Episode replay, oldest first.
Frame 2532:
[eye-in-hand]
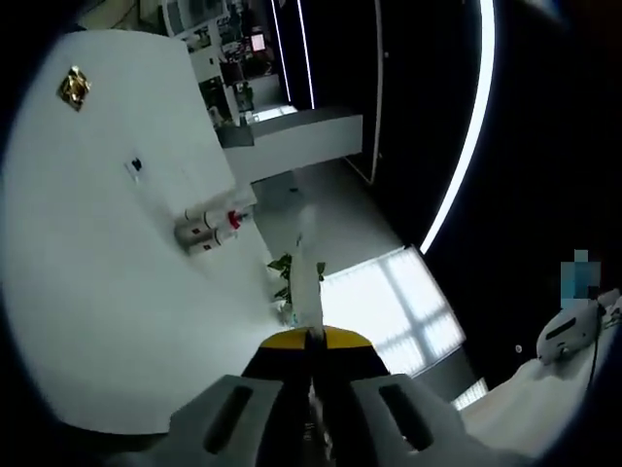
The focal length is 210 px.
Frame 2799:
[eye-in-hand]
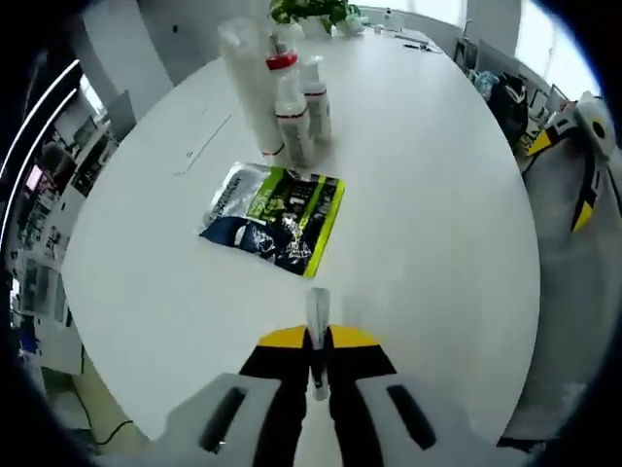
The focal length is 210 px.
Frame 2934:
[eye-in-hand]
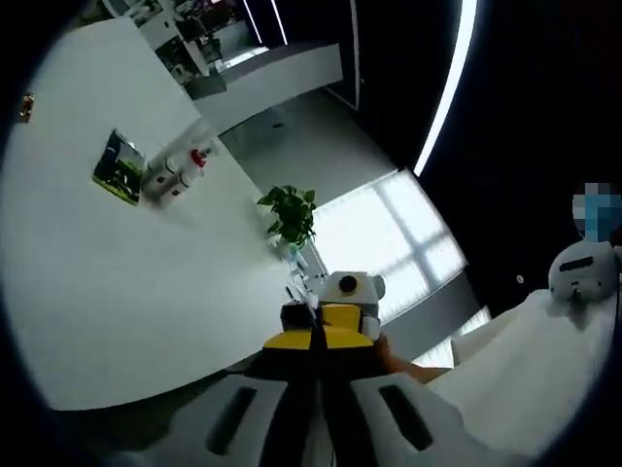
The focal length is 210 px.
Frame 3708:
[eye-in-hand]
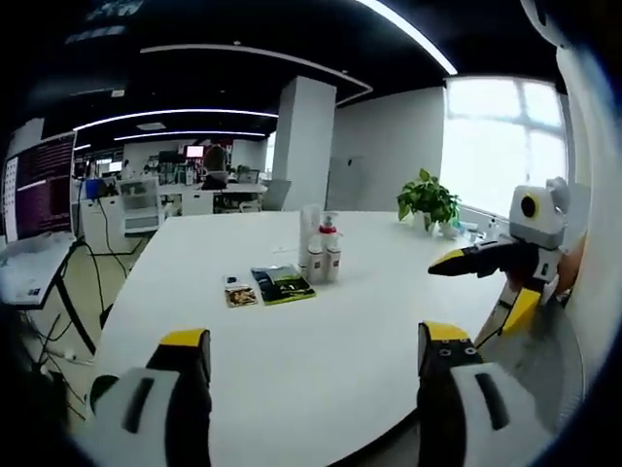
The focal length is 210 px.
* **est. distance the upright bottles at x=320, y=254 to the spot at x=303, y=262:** 0.05 m
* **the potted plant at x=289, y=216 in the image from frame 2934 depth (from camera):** 1.13 m
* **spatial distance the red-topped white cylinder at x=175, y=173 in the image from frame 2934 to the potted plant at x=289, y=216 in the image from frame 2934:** 0.82 m
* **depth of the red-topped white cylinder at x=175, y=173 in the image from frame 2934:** 0.31 m
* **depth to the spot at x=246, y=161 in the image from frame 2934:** 3.08 m
